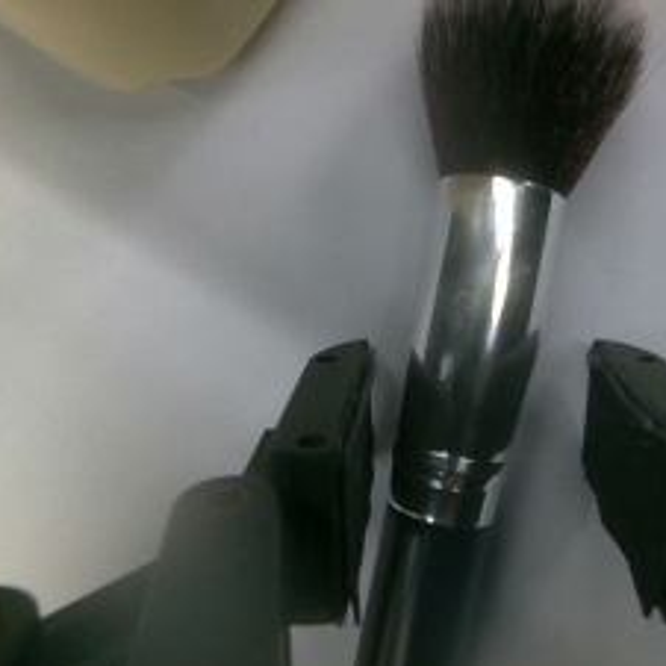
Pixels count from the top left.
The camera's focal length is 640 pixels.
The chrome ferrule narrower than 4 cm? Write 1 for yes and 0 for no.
1
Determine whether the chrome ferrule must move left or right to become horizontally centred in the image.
left
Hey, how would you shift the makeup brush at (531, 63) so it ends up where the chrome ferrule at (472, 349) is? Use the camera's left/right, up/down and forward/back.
left: 0.7 cm, then down: 3.9 cm, then forward: 0.8 cm
